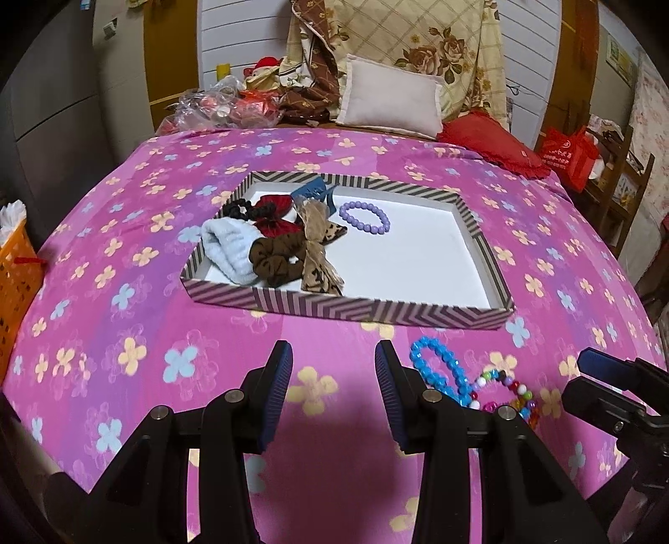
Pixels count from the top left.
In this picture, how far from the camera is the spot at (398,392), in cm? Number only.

8.4

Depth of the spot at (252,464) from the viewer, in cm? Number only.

14.8

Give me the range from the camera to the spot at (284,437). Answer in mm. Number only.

165

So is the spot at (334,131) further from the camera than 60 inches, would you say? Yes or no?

no

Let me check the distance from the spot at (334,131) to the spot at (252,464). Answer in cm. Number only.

75.4

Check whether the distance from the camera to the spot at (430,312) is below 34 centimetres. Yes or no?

yes

